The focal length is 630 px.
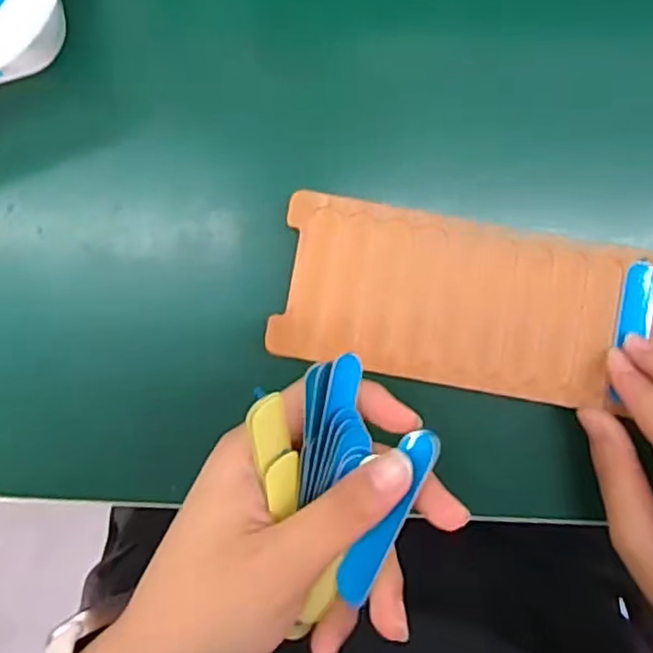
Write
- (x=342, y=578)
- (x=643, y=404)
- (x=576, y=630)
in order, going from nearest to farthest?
(x=342, y=578), (x=643, y=404), (x=576, y=630)

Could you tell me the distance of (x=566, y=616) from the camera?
0.383 meters

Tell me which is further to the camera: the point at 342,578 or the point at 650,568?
the point at 650,568

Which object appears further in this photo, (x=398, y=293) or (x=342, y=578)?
(x=398, y=293)

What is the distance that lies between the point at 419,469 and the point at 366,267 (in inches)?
3.81

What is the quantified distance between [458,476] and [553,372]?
9.0 cm

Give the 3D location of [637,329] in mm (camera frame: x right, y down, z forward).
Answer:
(138, 0, 283)

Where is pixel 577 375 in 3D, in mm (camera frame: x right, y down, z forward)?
(111, 20, 285)

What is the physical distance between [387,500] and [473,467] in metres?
0.136

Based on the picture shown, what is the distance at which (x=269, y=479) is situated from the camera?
22.6 centimetres

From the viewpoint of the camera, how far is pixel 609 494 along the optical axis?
0.911 ft

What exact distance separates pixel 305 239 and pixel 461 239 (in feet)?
0.230

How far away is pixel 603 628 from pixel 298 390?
260 millimetres

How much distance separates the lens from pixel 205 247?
0.972 feet

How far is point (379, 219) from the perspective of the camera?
0.923ft

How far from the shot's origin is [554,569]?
1.275 feet

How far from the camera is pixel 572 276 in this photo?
0.924 ft

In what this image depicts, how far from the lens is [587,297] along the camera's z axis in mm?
283

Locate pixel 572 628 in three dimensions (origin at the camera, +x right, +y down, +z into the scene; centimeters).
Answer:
(13.9, 16.7, 38.0)

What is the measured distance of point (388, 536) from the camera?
0.742 feet

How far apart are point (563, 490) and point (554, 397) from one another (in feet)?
0.220

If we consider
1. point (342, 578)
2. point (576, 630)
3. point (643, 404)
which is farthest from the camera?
point (576, 630)
